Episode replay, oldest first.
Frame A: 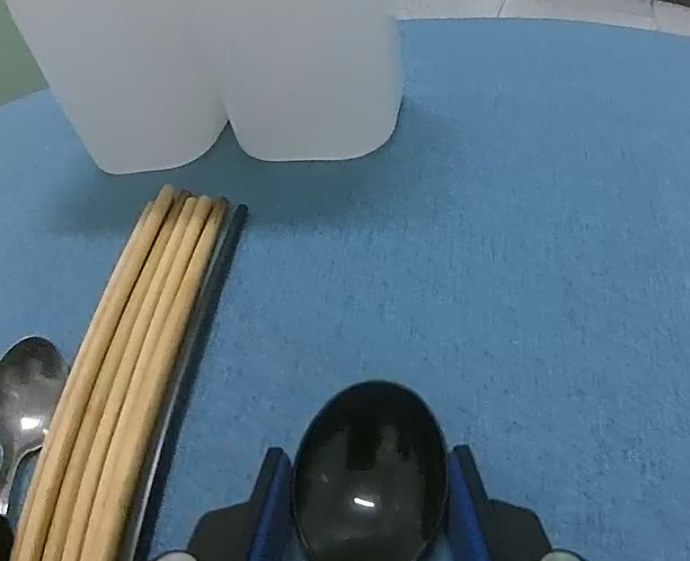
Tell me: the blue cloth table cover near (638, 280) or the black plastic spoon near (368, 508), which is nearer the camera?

black plastic spoon

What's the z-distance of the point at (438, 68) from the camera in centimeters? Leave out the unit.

23.9

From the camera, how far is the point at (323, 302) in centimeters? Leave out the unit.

15.6

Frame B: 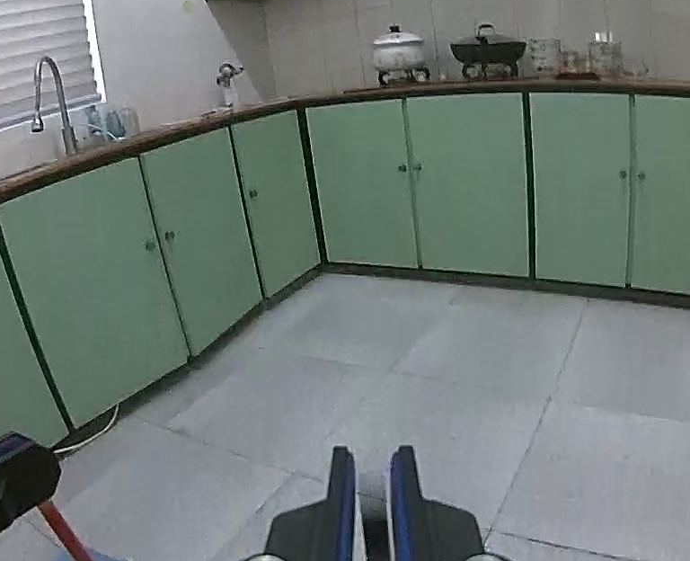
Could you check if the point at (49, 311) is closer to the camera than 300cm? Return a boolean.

True

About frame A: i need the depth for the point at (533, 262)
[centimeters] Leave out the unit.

15.4

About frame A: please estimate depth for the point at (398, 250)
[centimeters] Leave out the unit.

16.6

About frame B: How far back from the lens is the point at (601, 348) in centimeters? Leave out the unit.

155.6

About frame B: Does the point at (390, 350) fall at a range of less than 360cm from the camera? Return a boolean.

True

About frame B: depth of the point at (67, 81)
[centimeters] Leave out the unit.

186.0

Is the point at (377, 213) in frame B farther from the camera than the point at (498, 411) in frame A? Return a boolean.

True

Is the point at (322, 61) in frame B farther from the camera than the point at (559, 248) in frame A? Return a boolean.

True

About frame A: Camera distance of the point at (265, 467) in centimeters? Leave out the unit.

10.9

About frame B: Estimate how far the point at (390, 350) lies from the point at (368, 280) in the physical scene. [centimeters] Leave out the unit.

63.1

